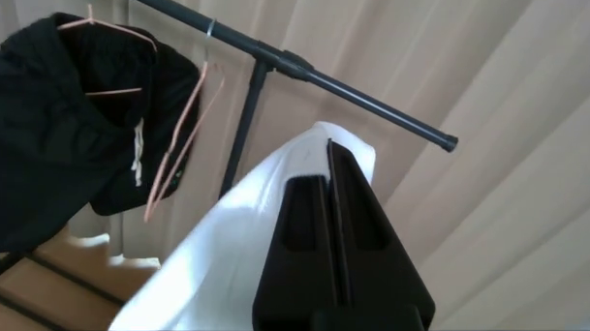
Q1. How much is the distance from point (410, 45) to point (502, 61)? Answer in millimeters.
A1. 173

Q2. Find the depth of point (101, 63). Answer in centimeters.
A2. 57.3

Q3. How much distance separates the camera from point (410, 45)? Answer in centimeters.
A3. 62.4

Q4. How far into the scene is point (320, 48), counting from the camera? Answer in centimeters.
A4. 69.5

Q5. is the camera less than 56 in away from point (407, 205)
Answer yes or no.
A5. yes

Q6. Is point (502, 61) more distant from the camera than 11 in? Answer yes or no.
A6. yes

